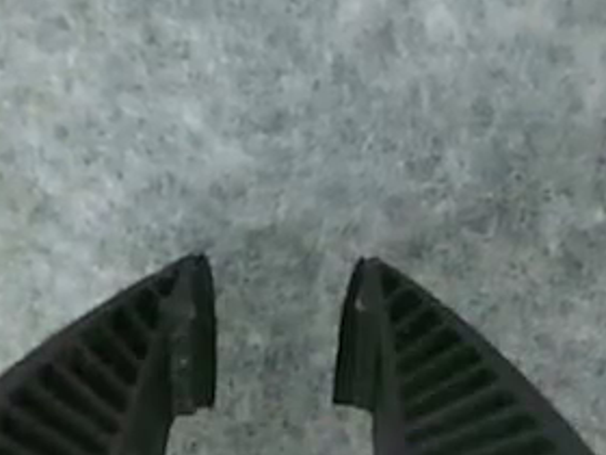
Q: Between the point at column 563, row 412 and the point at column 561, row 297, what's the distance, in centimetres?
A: about 1.7 centimetres
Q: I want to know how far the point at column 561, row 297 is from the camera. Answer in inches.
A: about 5.8 inches
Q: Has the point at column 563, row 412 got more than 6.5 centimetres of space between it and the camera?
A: yes
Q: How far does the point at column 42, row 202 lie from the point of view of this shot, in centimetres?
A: about 13.0 centimetres
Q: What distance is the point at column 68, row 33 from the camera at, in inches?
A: about 5.0 inches
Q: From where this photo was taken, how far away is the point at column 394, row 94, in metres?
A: about 0.136 metres
